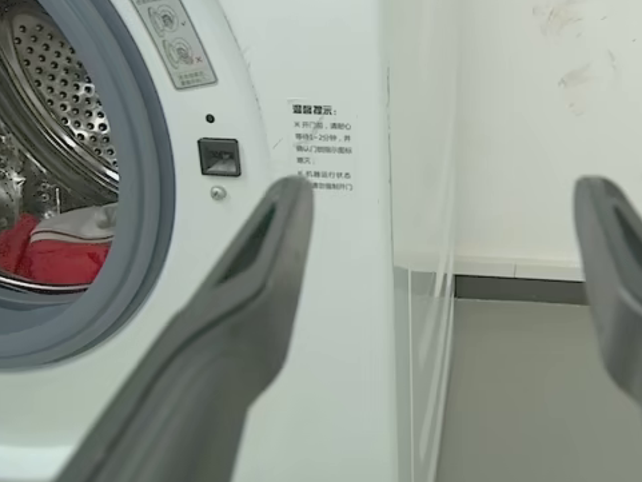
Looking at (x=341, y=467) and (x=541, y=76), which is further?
(x=541, y=76)

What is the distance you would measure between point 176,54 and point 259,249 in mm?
286

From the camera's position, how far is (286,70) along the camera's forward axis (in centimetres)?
32.4

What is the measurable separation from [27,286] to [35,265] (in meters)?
0.070

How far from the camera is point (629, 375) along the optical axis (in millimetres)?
84

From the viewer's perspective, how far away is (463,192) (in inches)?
39.50

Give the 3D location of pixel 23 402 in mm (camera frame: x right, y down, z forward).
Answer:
(-210, 113, 525)

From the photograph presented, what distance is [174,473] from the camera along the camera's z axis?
2.80 inches

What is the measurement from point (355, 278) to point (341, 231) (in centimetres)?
3.0

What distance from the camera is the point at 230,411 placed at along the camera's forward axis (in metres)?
0.083

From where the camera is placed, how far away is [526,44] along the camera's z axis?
872 mm

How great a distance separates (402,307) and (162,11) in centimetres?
21.7

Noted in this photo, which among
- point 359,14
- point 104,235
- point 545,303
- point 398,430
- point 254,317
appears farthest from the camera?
point 545,303

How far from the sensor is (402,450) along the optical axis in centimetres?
45.2

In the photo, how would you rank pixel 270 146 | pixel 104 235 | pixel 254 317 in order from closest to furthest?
pixel 254 317
pixel 270 146
pixel 104 235

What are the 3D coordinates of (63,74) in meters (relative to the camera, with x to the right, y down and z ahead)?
(-0.300, -0.198, 0.811)

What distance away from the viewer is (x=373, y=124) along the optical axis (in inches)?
12.82

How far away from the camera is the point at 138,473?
7.0 centimetres

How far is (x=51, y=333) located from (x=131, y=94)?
191mm

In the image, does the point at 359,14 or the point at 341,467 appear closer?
the point at 359,14

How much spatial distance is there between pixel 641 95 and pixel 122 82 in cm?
75.1

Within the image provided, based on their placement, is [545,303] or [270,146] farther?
[545,303]

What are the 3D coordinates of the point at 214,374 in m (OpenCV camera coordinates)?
(-0.012, 0.015, 0.081)
